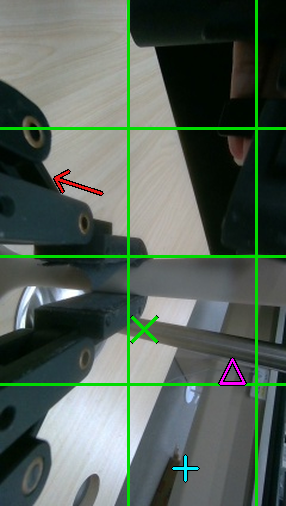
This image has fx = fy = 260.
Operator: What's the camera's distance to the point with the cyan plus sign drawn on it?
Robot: 125 cm
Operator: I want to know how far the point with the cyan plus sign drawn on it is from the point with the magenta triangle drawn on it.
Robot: 52 cm
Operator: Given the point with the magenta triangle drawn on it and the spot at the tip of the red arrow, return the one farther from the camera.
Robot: The point with the magenta triangle drawn on it
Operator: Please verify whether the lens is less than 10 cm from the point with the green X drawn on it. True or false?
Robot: False
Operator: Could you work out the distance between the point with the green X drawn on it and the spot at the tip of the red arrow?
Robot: 19 cm
